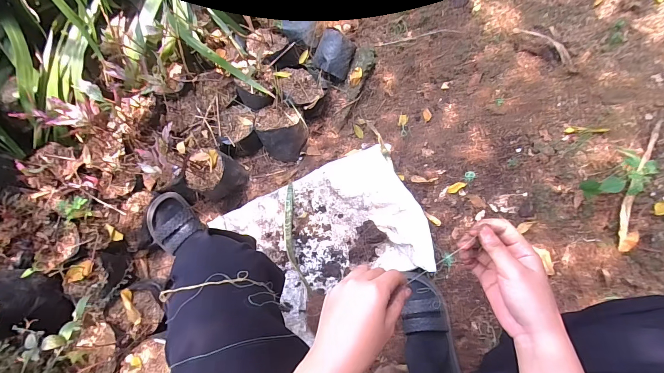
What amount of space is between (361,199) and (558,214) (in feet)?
1.34

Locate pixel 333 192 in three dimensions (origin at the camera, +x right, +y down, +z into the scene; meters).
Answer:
(0.005, 0.015, 0.816)

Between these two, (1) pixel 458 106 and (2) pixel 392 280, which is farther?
(1) pixel 458 106

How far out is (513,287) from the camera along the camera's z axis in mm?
308

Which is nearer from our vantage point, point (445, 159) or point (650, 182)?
point (650, 182)

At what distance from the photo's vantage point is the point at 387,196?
2.422ft

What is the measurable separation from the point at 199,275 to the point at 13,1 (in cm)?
78.9

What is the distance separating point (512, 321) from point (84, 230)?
0.84m

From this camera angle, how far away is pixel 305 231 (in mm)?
815

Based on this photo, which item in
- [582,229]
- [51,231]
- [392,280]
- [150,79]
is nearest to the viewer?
[392,280]

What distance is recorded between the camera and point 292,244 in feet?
2.65

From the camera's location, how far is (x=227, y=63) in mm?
757

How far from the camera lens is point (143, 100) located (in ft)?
2.63

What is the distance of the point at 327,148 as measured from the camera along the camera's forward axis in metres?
0.84

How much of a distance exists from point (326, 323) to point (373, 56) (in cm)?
70.8

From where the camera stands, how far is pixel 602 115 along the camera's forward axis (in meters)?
0.62

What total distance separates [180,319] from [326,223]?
1.712ft

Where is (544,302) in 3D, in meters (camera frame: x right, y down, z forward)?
(0.201, 0.110, 0.300)

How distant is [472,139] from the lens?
0.74 m

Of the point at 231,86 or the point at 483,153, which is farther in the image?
the point at 231,86

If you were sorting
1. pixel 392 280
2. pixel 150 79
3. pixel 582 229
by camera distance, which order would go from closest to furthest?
pixel 392 280 → pixel 150 79 → pixel 582 229

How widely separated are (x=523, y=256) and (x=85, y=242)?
84.7 centimetres

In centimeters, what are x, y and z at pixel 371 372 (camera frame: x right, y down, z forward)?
(8.5, 39.9, 68.2)
